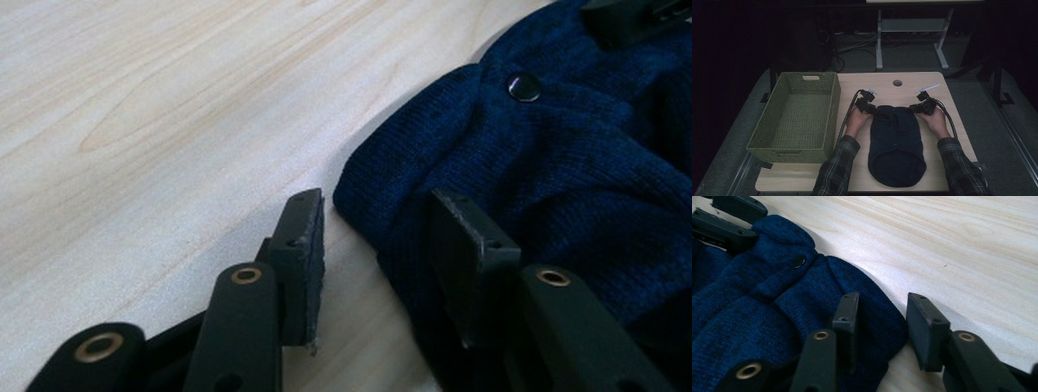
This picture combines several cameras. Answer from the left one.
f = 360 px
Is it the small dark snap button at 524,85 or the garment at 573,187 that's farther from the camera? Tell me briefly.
The small dark snap button is the more distant one.

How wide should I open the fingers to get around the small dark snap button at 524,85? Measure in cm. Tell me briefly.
About 1 centimetre.

